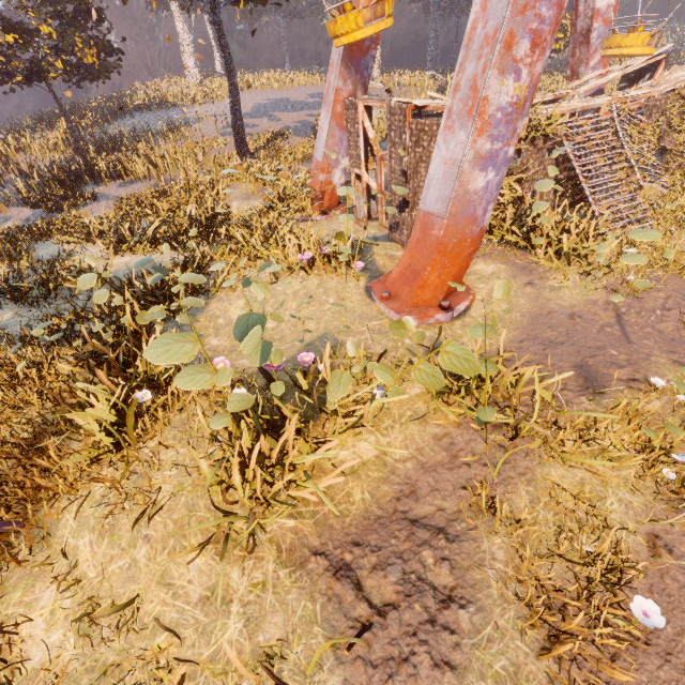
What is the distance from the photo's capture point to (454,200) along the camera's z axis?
290 inches

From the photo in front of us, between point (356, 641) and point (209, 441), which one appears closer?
point (356, 641)

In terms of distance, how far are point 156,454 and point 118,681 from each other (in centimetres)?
245

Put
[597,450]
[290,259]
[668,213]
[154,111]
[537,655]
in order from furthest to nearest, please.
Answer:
[154,111]
[668,213]
[290,259]
[597,450]
[537,655]

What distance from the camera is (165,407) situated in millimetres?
5961

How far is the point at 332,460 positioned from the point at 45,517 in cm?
417

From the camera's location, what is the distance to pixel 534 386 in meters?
5.00

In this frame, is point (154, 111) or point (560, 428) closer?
point (560, 428)

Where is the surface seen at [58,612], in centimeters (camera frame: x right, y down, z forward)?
(-354, 337, 427)

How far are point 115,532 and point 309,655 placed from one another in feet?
10.0

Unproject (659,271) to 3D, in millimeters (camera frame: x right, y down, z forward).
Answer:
(7861, -1763, 8484)

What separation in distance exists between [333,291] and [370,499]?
18.6 feet

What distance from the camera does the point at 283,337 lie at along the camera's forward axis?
8680 millimetres

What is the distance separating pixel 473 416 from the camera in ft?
17.2

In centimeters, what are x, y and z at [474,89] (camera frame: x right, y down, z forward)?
(258, -495, 670)

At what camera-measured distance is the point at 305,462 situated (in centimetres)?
471

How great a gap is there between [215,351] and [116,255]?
730 centimetres

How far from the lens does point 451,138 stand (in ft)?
24.0

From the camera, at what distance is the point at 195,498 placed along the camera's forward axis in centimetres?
456

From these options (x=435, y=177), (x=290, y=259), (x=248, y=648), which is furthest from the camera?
(x=290, y=259)

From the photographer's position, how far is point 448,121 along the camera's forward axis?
289 inches

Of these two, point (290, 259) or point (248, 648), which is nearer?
point (248, 648)

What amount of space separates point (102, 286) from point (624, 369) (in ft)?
44.5
